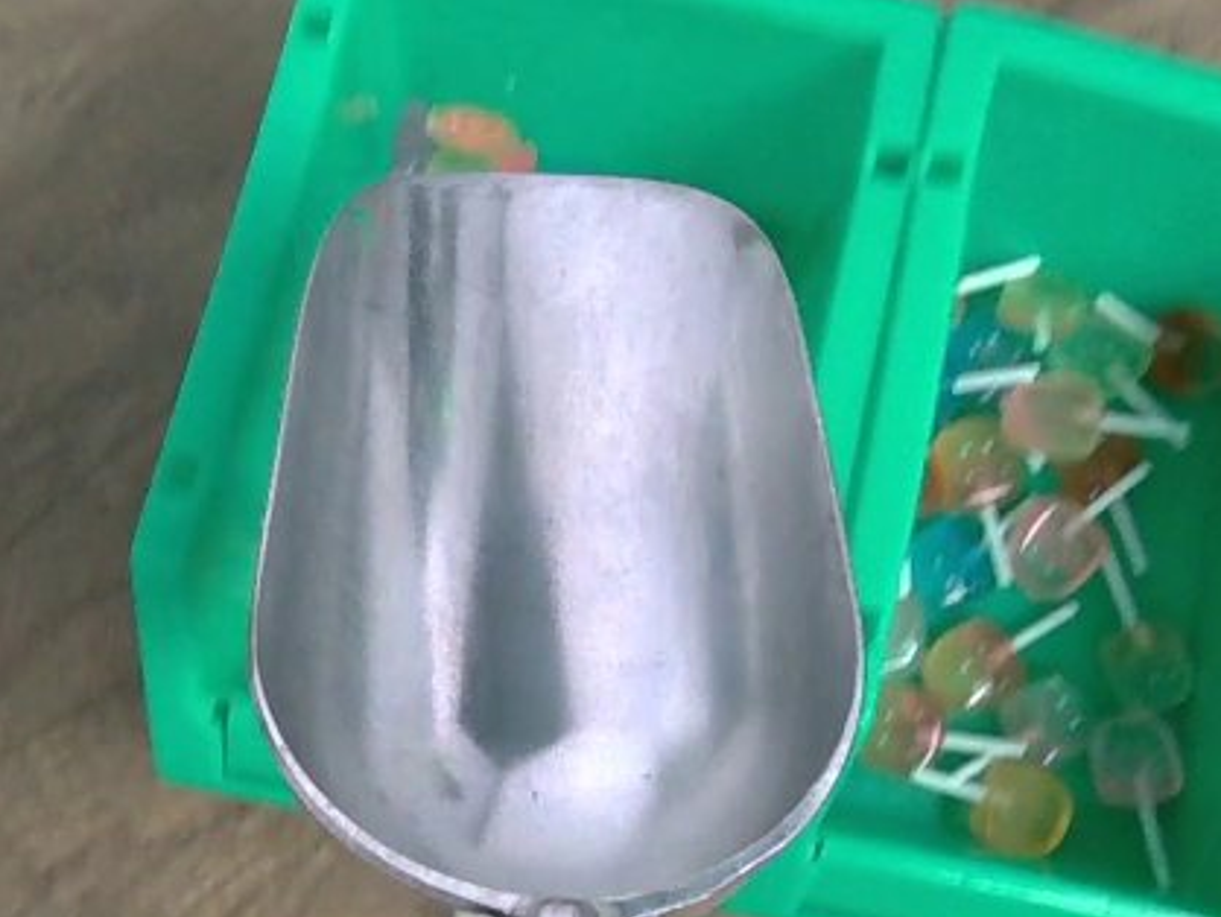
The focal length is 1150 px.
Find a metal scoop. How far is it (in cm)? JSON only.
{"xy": [559, 641], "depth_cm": 11.5}
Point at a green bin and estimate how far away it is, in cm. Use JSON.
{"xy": [909, 144], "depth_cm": 21.4}
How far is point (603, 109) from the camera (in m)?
0.255
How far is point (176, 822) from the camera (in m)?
0.270
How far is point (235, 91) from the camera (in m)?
0.294
